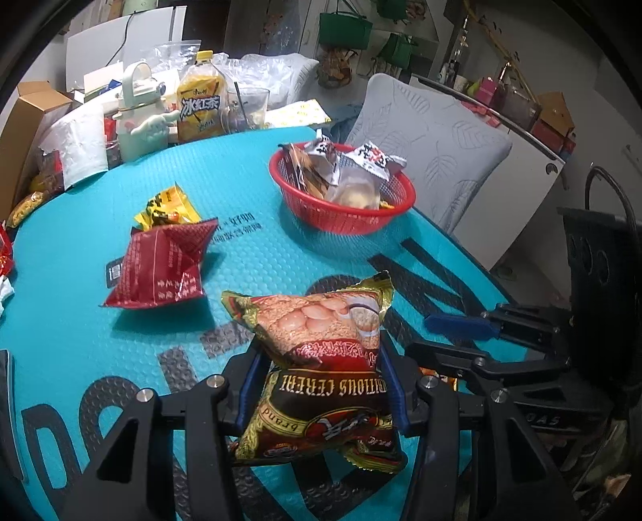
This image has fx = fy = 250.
Give the depth of the surface at (363, 481) relative to the camera. Give it in centimeters.
=> 12.3 centimeters
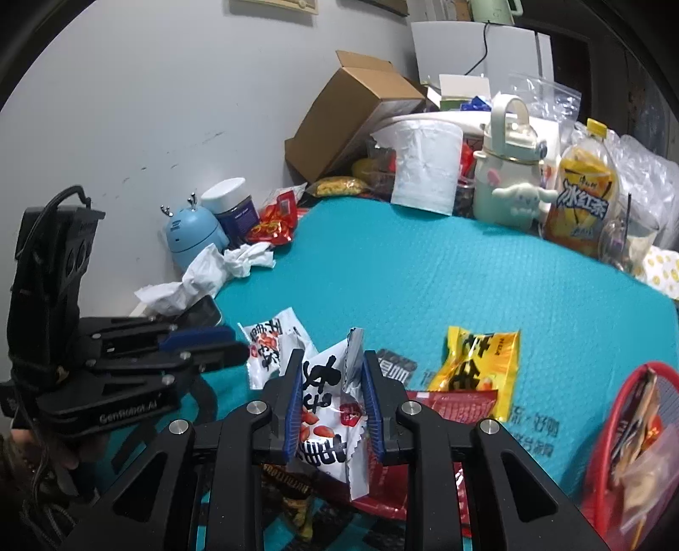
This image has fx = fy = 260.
Give the depth of the surface at (329, 260) relative to the camera. Give it in centimeters.
=> 32.4 centimeters
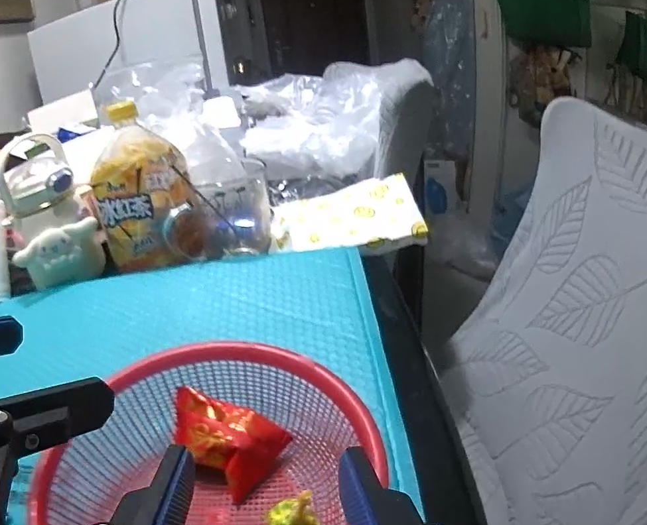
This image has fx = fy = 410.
Give the depth of the surface at (609, 342) relative to the camera. Give it in centimeters.
=> 34.2 centimeters
